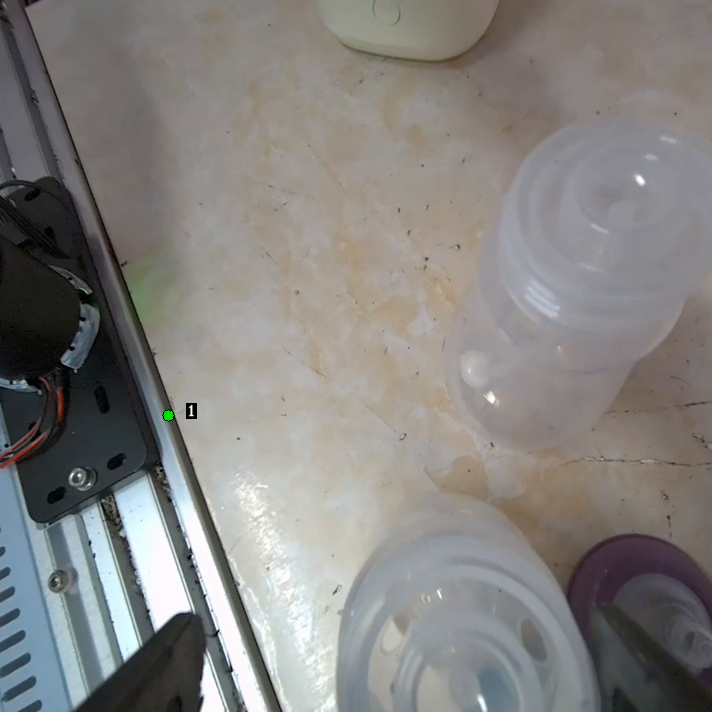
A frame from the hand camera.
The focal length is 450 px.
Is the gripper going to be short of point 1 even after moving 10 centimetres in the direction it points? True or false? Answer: true
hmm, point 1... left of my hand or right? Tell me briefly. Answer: It's left for point 1.
